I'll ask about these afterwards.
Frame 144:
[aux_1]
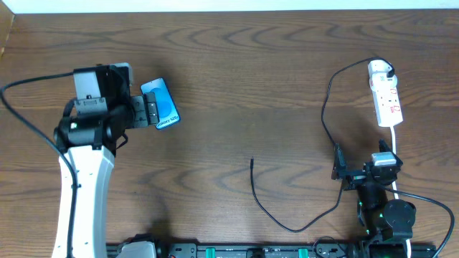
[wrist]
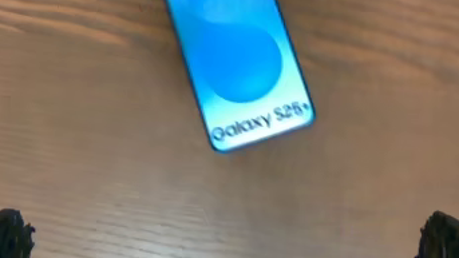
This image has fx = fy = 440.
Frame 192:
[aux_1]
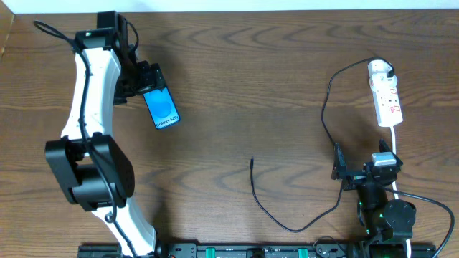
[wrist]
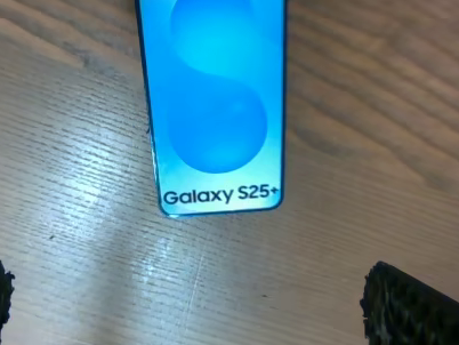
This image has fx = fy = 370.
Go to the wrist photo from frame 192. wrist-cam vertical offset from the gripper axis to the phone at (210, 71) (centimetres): up: 2.4
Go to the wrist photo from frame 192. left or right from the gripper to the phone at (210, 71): right
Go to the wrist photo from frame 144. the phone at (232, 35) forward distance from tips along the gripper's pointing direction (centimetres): 21.4
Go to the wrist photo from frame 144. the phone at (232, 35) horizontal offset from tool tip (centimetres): right: 0.3
